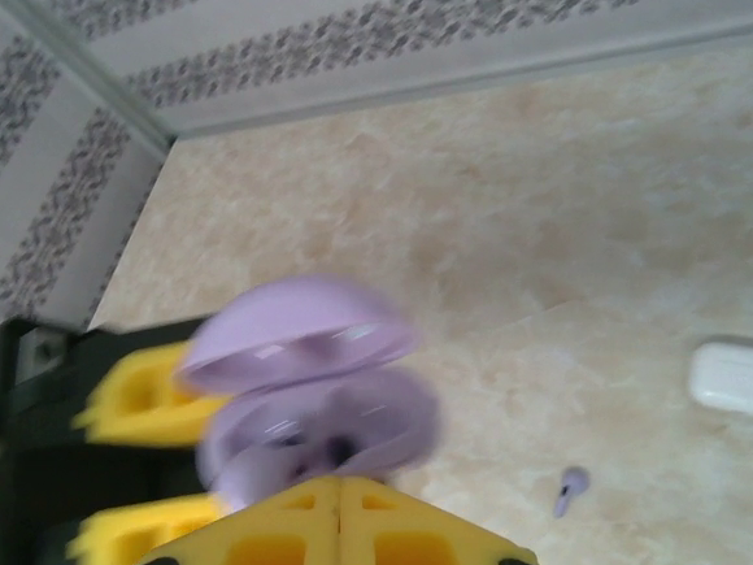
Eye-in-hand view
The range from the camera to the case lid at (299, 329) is 9.2cm.
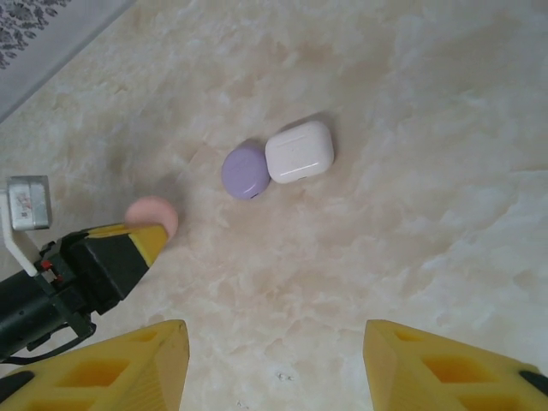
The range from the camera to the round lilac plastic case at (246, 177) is 30.1cm.
